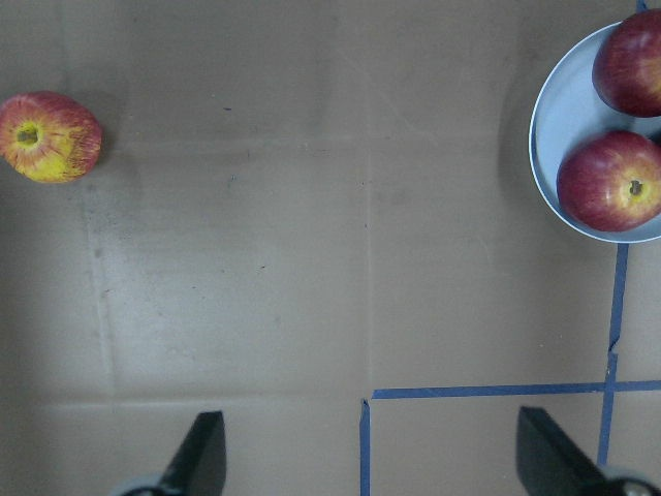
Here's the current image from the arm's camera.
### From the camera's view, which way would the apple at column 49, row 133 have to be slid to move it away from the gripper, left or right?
left

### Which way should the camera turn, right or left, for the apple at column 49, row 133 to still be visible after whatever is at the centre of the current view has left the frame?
left

